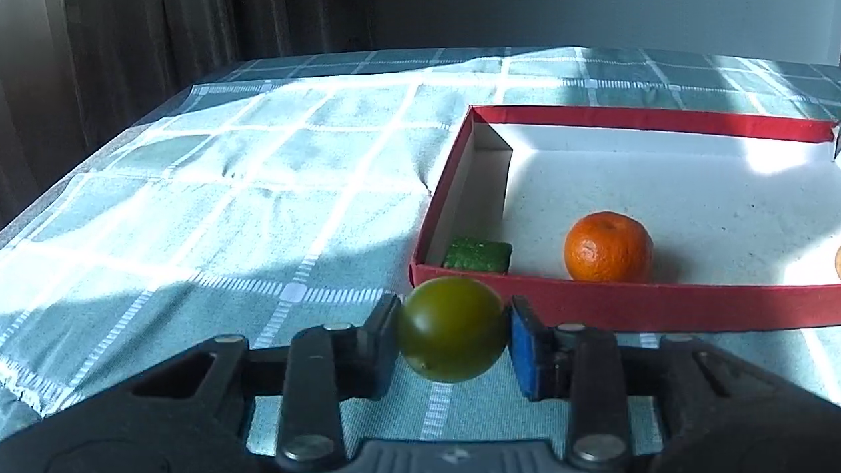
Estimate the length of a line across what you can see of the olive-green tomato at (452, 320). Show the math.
Actual size ≈ 2.9 cm
Endpoints: (452, 277), (452, 383)
Size in the image = 383 - 277 = 106 px
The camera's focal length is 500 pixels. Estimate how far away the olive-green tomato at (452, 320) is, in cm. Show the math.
Depth = focal length * actual size / size in the image = 500 * 2.9 / 106 = 13.7 cm
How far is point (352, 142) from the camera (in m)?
0.405
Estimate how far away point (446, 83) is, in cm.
50.6
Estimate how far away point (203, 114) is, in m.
0.496
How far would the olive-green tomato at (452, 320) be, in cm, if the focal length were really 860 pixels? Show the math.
Depth = focal length * actual size / size in the image = 860 * 2.9 / 106 = 23.5 cm
